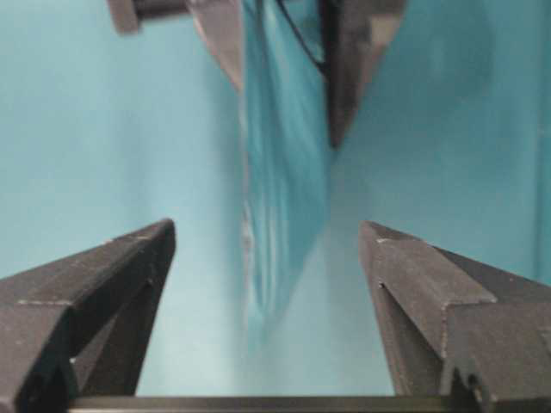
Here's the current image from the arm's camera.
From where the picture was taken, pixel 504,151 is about 29.9 cm away.
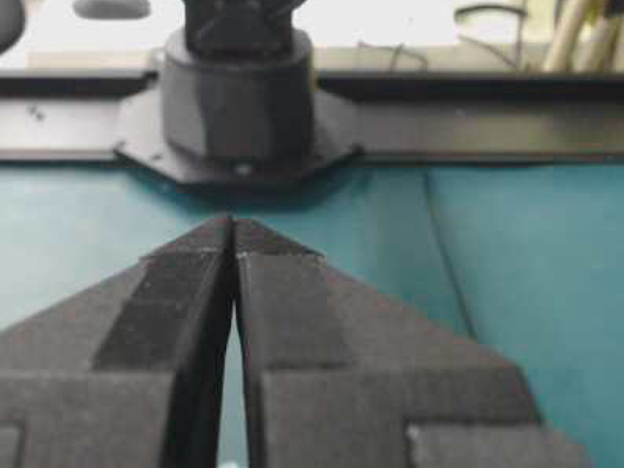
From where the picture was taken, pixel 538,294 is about 66.0 cm away.
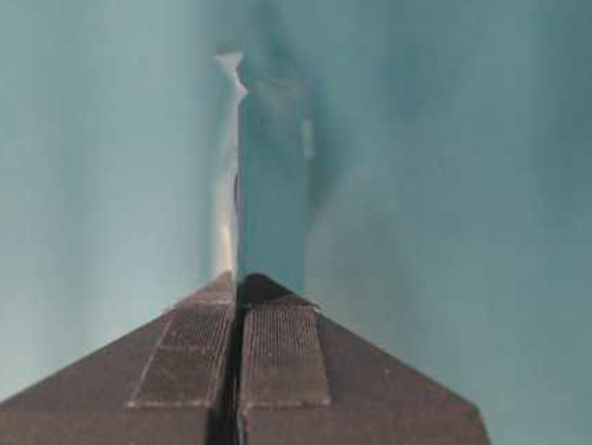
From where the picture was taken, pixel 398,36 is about 28.0 cm away.
